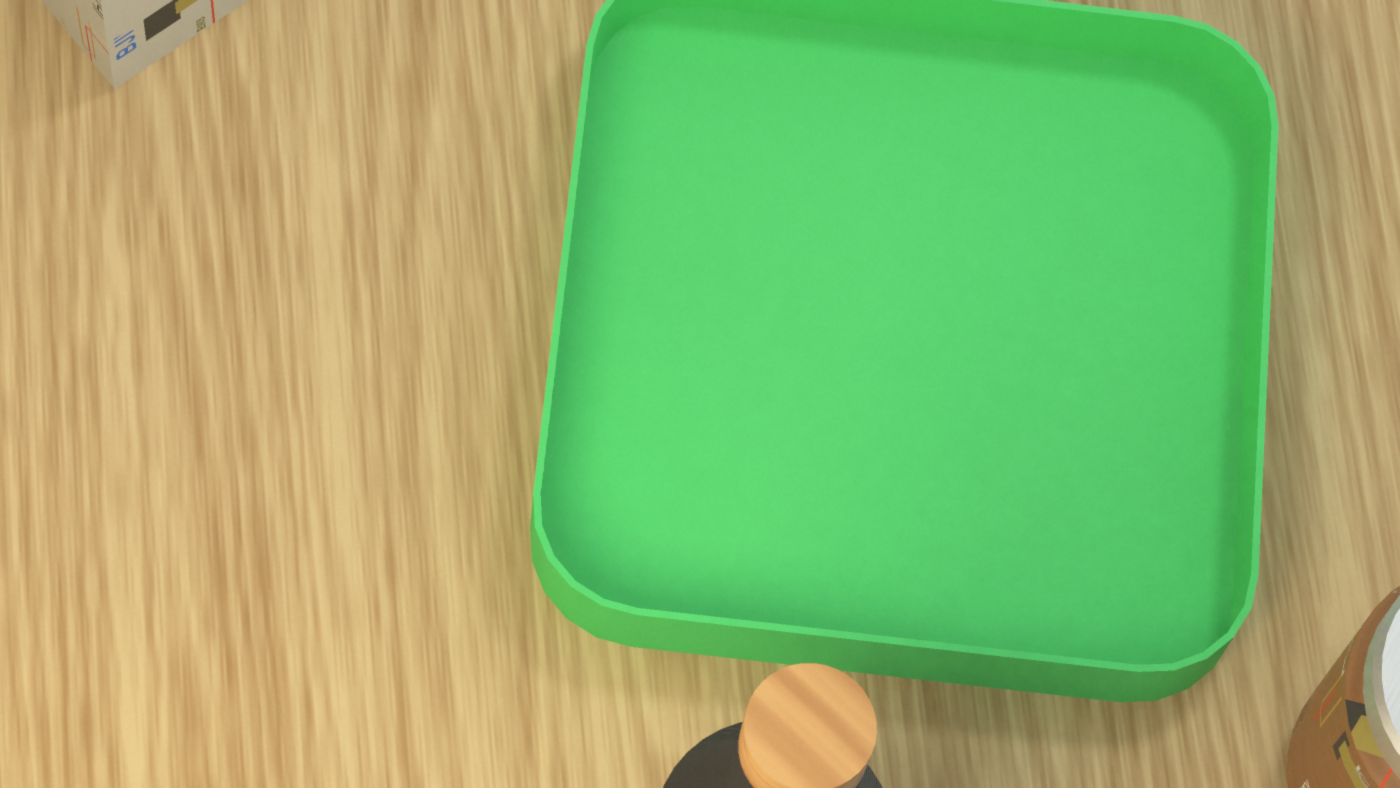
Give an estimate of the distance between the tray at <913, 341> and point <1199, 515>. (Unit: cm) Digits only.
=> 9.9
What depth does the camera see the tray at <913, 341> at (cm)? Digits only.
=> 116.6
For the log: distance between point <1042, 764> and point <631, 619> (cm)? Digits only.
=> 12.6
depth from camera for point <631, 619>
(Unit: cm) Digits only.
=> 110.5
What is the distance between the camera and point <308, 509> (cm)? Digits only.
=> 113.6
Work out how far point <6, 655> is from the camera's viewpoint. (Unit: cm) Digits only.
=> 111.4
